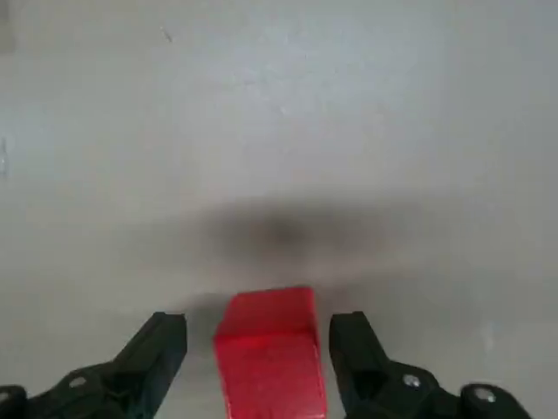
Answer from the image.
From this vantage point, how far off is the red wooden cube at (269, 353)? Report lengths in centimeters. 15 centimeters
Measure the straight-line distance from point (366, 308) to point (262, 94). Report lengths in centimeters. 14 centimeters
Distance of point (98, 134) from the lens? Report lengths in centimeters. 19 centimeters
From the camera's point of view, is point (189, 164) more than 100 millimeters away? yes
